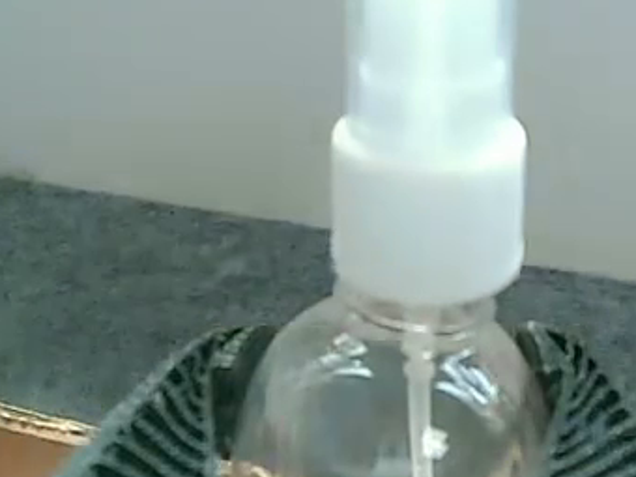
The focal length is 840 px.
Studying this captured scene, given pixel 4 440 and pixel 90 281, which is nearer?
pixel 4 440

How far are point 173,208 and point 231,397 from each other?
0.713 ft

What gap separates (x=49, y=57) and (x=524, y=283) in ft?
0.602

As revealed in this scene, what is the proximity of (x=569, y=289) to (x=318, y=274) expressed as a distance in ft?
0.290

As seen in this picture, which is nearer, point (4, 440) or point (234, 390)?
point (234, 390)

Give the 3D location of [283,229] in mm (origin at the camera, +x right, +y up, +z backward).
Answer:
(-13, 4, -315)

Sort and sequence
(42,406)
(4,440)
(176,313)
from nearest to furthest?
(4,440)
(42,406)
(176,313)

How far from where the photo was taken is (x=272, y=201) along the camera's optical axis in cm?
31.5

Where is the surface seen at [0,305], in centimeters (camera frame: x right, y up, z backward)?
(-9.7, -2.0, -27.9)

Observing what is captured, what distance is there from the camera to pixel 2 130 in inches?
12.82

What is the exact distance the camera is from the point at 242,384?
0.376 feet

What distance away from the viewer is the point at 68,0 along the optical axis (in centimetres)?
28.9

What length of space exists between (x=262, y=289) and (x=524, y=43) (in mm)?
118

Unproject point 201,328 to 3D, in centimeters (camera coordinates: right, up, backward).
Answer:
(-3.6, -2.8, -27.1)

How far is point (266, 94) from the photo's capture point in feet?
0.955

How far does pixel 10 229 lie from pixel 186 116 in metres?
0.072

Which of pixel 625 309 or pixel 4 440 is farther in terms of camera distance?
pixel 625 309

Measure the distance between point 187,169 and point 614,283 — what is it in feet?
0.526

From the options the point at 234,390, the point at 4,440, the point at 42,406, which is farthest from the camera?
the point at 42,406

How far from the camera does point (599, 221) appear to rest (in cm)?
28.8

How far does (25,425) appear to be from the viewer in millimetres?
192

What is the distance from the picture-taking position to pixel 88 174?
32.8 cm

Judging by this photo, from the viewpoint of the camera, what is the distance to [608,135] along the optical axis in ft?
0.884
